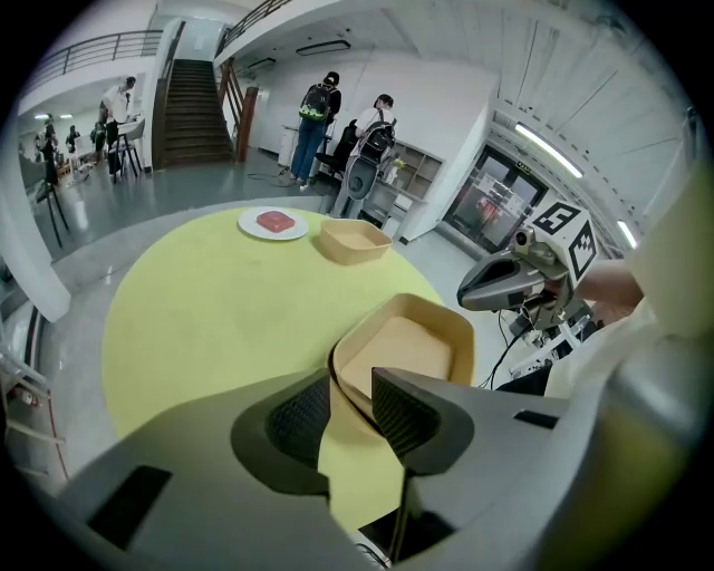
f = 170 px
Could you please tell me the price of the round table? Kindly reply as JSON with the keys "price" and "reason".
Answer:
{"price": null, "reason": "The price of the table can't be told from the photo."}
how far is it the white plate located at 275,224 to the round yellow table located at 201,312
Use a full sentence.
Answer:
As the crow flies, the white plate located at 275,224 to the round yellow table located at 201,312 is 0.22 meters.
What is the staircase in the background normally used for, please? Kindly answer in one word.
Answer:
Climbing
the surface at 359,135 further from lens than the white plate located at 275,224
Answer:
Yes.
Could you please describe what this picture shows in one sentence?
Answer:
A gripper holds the edge of a tan container over a round yellow table, which also has another tan container and a white plate with a reddish item on it, while people stand in the background of a large indoor space with a staircase.
